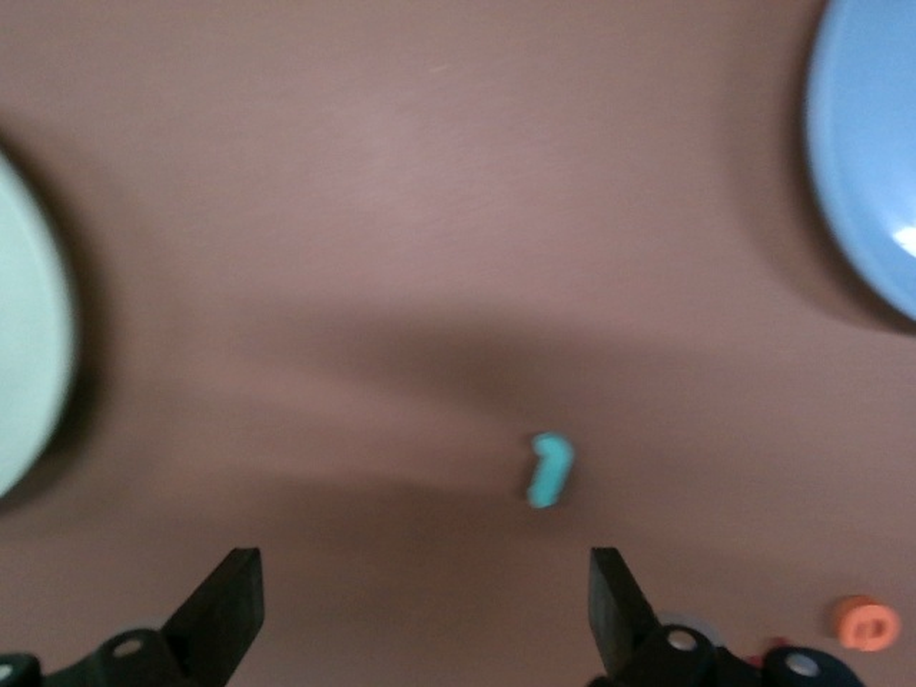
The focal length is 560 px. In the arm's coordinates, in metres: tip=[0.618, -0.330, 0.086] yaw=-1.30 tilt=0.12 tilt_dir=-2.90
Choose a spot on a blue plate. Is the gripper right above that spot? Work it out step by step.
Blue plate: at (873, 158)
Where the gripper would land: (440, 445)
Error right in the image: about 0.179 m
Error up in the image: about 0.121 m
Image right, in the arm's axes = (cos(yaw), sin(yaw)) = (cos(-1.30), sin(-1.30)) = (0.267, -0.964)
Image up, in the arm's axes = (-sin(yaw), cos(yaw)) = (0.964, 0.267)
Move = error right * image right + error up * image up = 0.179 * (0.267, -0.964) + 0.121 * (0.964, 0.267) = (0.164, -0.140) m
Target = tip + move = (0.618, -0.330) + (0.164, -0.140) = (0.782, -0.470) m
Length of the move = sqrt(0.164^2 + (-0.140)^2) = 0.216 m
Lined up (within 0.02 m)? 0.216 >= 0.02, so no
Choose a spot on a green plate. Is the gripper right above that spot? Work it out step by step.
Green plate: at (22, 358)
Where the gripper would land: (440, 445)
Error right in the image: about -0.172 m
Error up in the image: about 0.048 m
Image right, in the arm's axes = (cos(yaw), sin(yaw)) = (cos(-1.30), sin(-1.30)) = (0.267, -0.964)
Image up, in the arm's axes = (-sin(yaw), cos(yaw)) = (0.964, 0.267)
Move = error right * image right + error up * image up = -0.172 * (0.267, -0.964) + 0.048 * (0.964, 0.267) = (0.000, 0.179) m
Target = tip + move = (0.618, -0.330) + (0.000, 0.179) = (0.618, -0.151) m
Length of the move = sqrt(0.000^2 + 0.179^2) = 0.179 m
Lined up (within 0.02 m)? 0.179 >= 0.02, so no
